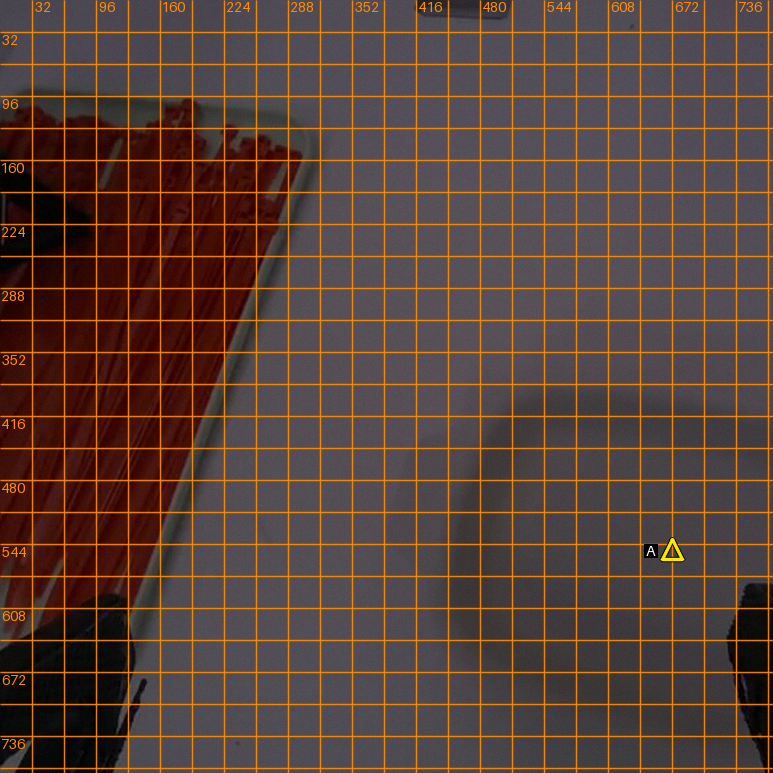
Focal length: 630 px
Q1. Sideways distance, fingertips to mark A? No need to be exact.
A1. Relative to the jaws, the side-to-side position of mark A is 110 mm right.

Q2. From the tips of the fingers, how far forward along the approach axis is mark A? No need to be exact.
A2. The along-axis distance from the fingertips to mark A works out to 161 mm.

